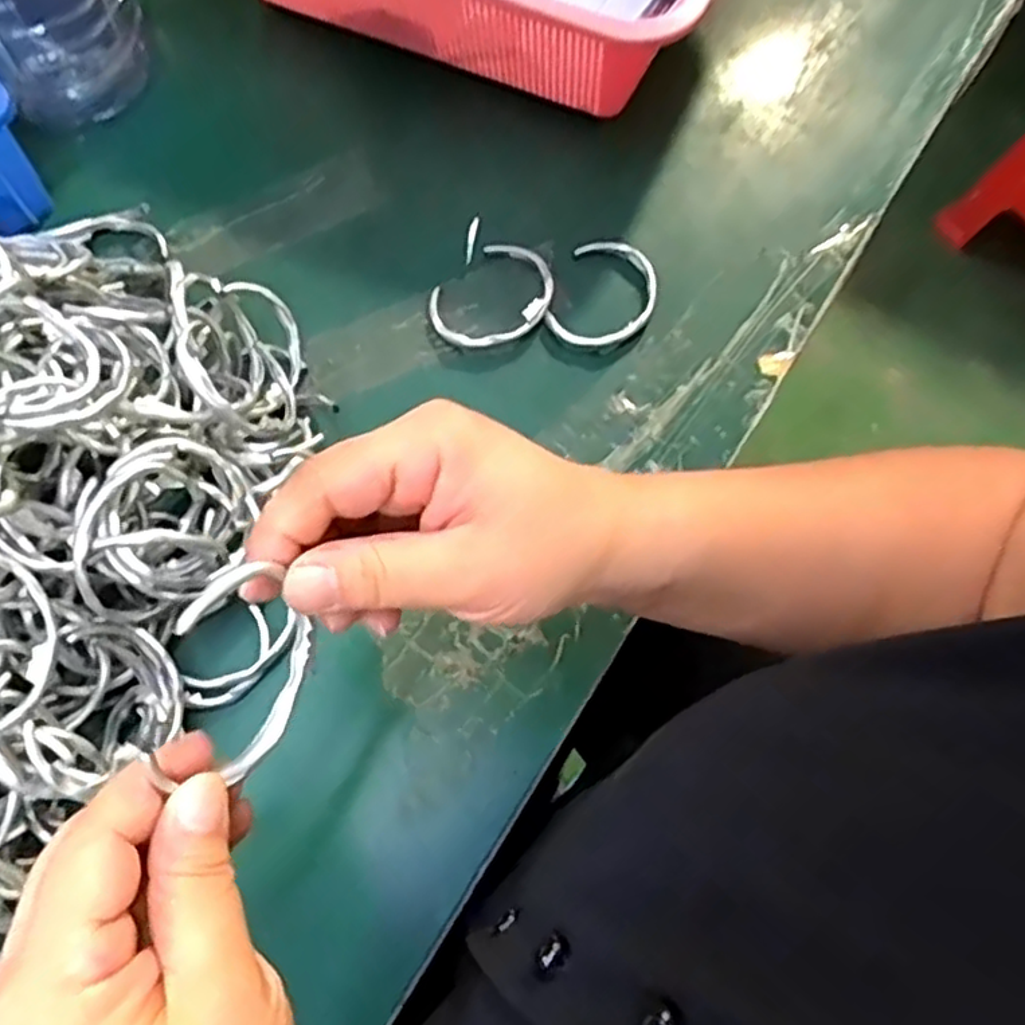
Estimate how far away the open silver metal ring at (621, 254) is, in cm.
41.9
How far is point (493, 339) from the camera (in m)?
0.41
